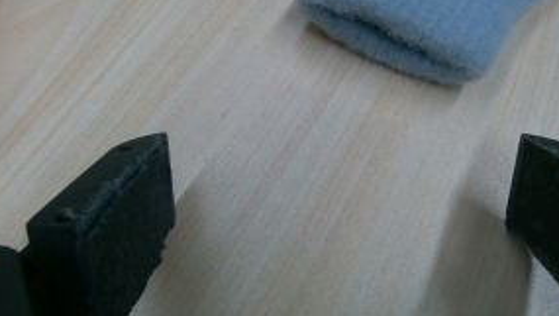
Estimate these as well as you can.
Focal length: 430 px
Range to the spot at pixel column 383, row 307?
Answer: ~9.5 cm.
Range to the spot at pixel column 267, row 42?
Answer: ~12.7 cm.
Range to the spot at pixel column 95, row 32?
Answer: ~13.2 cm.
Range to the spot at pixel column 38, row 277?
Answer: ~6.4 cm.
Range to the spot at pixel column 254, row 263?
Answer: ~10.1 cm.
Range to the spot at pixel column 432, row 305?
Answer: ~9.5 cm.
